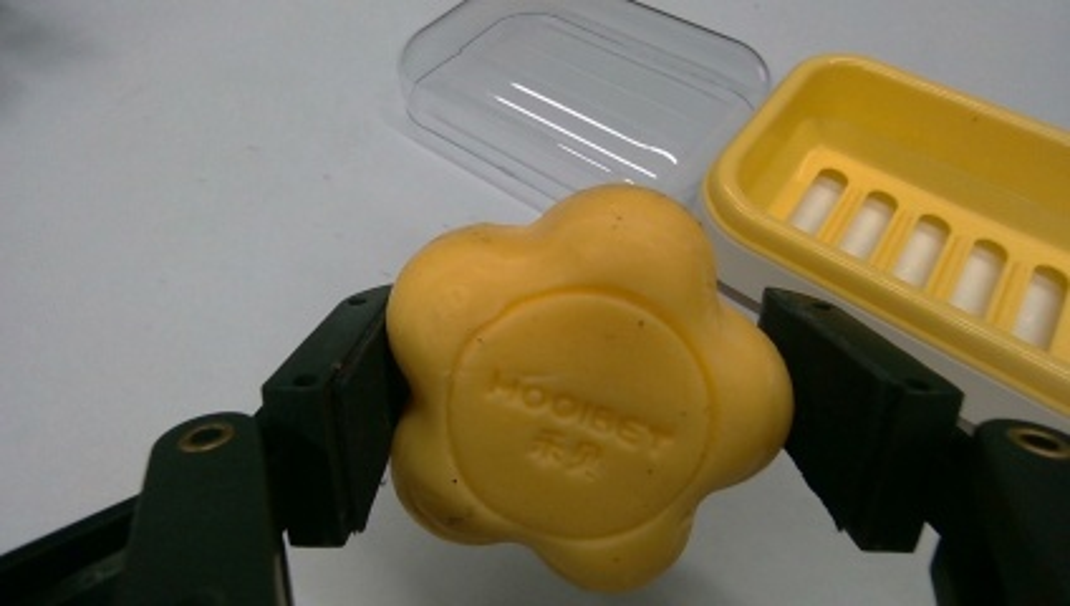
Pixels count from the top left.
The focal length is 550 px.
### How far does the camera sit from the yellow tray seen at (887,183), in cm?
18.7 centimeters

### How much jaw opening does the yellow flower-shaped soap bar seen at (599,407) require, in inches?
2.1 inches

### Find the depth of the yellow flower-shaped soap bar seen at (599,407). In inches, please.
2.9 inches

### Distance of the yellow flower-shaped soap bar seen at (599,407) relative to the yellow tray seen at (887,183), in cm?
17.0 centimeters

